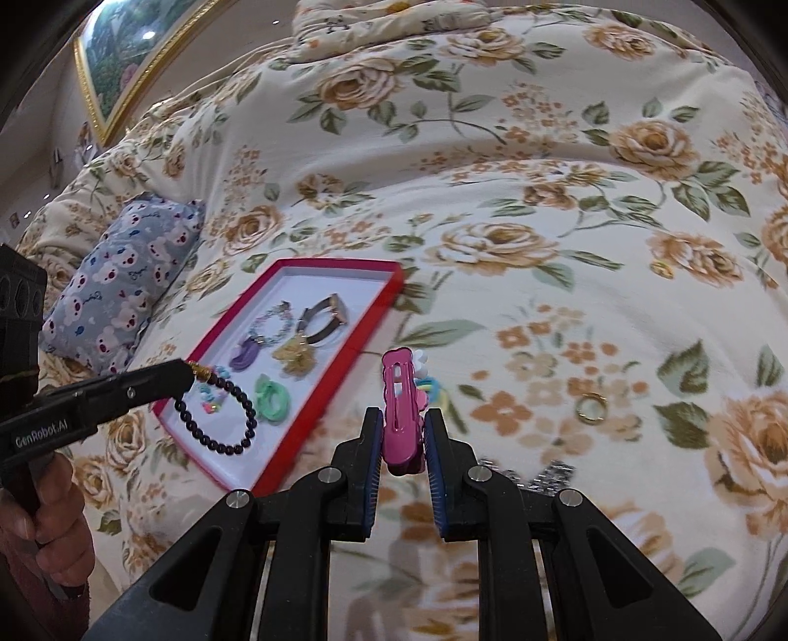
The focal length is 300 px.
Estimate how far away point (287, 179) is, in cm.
55.7
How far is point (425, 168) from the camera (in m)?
0.507
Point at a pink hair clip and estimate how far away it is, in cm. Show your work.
Location: (402, 409)
Edges: (384, 411), (423, 411)
Size in pixels = 423 - 384 = 39 px
Physical size ≈ 1.6 cm
Distance from the camera = focal length * physical size / size in pixels = 300 * 1.6 / 39 = 12.3 cm
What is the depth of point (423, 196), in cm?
47.2
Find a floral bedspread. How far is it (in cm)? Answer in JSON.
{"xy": [542, 197], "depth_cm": 38.5}
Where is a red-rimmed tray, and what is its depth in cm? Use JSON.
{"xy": [340, 365], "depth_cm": 26.2}
